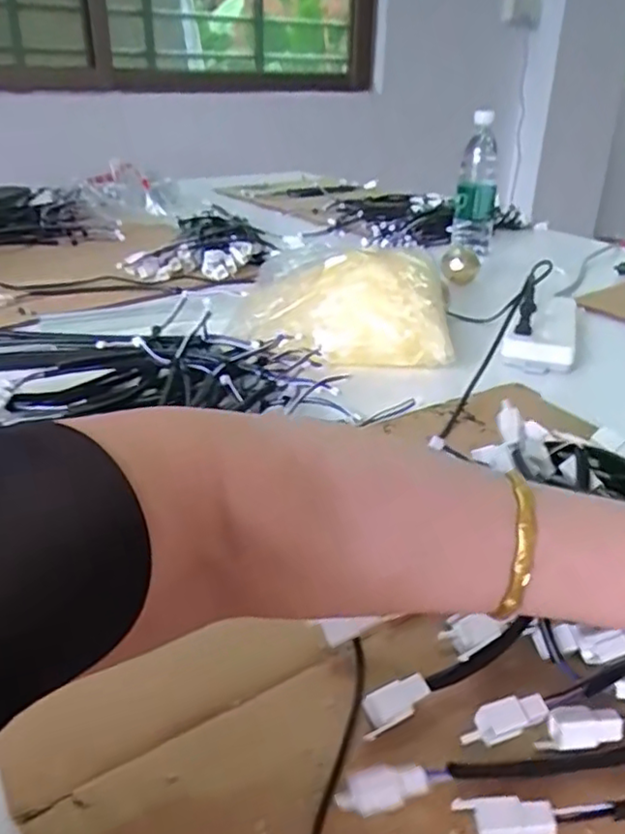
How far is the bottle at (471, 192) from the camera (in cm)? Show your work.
Endpoints: (487, 109), (469, 248)
Actual size ~ 23.9 cm
Apparent size = sqrt((487 - 469)**2 + (248 - 109)**2) = 140 px
Focal length ~ 650 px
Depth = focal length * actual size / apparent size = 650 * 23.9 / 140 = 111.0 cm
